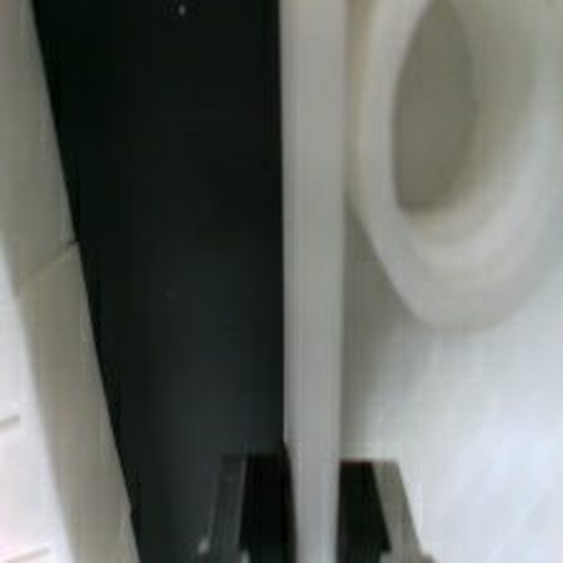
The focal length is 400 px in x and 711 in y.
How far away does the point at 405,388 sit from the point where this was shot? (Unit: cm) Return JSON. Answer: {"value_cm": 13.2}
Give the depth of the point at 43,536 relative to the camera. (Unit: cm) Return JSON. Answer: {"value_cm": 9.8}
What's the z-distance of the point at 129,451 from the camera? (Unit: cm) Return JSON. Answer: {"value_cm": 12.6}
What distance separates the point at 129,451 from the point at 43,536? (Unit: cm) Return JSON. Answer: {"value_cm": 3.1}
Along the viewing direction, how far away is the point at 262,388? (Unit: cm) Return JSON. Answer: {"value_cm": 12.5}
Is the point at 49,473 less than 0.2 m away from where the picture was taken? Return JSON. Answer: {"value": true}
